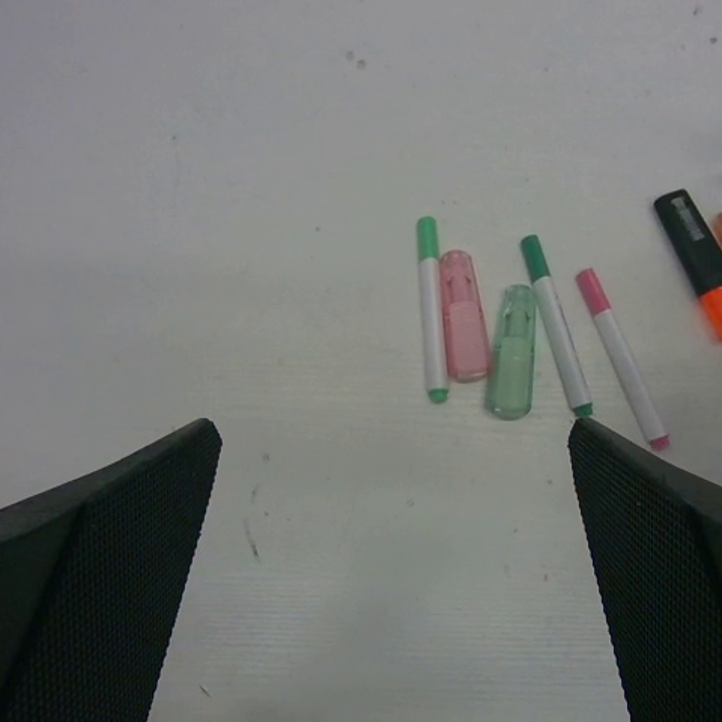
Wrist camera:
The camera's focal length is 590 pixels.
In order to be centred horizontally, the green highlighter at (512,372) would have to be shifted to the left.
From the jaws, the pink highlighter at (465,331) is off to the right as seen in the photo.
